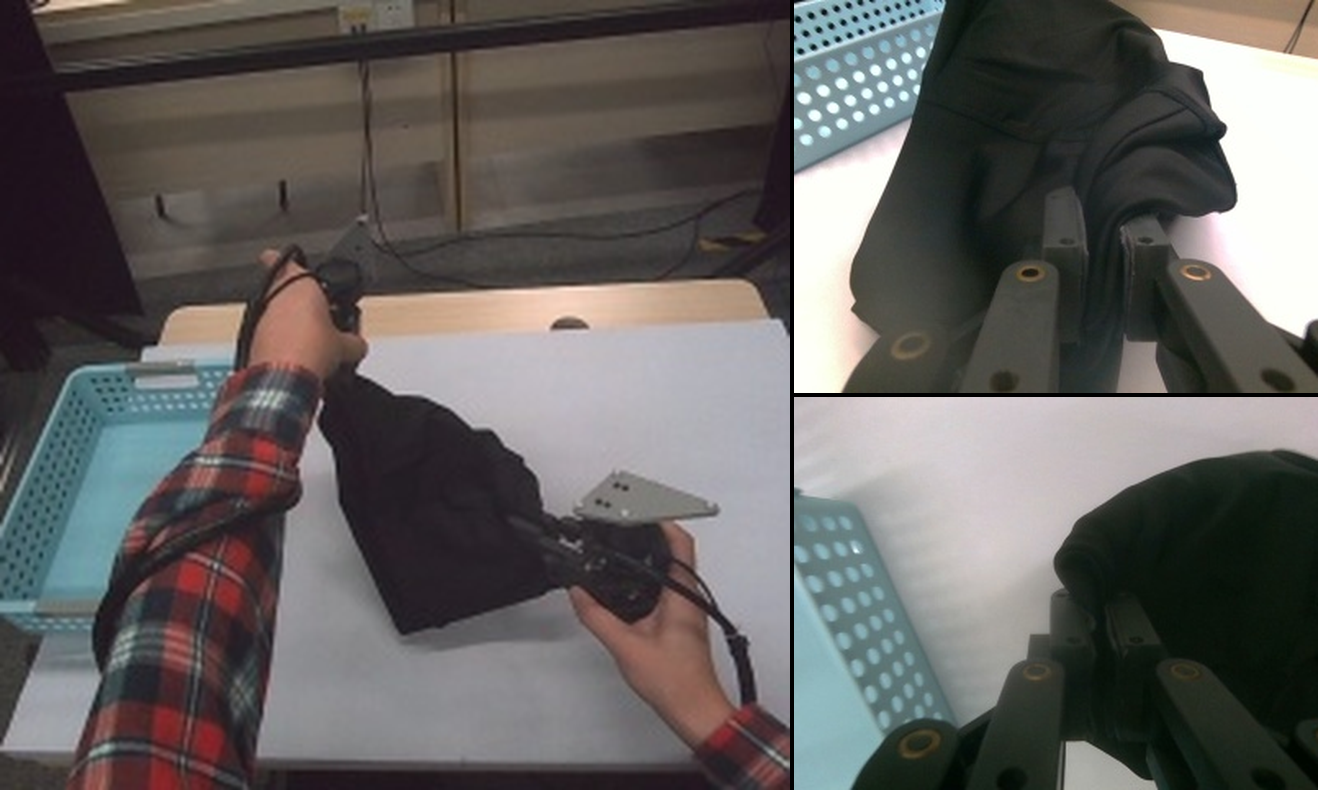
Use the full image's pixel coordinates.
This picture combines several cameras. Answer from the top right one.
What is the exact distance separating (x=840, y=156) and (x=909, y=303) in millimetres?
215

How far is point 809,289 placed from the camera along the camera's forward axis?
0.215 meters

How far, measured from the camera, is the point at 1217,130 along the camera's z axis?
0.410 ft

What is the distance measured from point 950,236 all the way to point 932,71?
3.35 inches

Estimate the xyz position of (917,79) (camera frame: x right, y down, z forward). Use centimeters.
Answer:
(-13.1, -11.1, 33.7)

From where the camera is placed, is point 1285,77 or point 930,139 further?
point 1285,77

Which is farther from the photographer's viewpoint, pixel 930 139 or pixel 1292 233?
pixel 1292 233

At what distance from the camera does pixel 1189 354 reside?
60mm

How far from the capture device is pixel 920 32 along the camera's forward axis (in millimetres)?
316

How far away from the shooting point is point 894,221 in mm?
166

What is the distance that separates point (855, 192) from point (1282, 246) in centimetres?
29.8

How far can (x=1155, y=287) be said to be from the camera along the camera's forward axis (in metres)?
0.077

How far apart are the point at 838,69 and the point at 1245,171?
0.321 metres

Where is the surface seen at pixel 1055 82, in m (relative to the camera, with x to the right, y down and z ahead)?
(0.000, -0.054, 0.167)

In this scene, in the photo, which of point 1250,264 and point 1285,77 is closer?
point 1250,264

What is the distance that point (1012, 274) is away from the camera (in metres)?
0.071

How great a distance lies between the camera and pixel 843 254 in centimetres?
23.2

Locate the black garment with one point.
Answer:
[1056,123]

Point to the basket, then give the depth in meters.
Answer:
(819, 74), 0.277 meters
